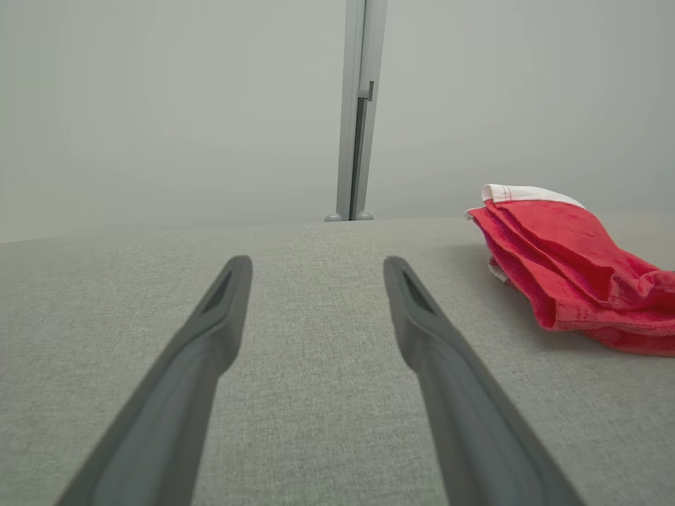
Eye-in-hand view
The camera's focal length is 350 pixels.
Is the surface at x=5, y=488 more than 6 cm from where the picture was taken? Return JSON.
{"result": true}
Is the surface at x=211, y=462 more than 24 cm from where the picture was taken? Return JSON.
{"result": false}
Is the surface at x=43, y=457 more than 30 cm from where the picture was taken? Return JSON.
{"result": false}
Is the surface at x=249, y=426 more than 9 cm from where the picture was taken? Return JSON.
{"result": true}
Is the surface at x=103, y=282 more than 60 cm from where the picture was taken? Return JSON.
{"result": false}
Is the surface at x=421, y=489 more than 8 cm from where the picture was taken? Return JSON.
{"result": true}
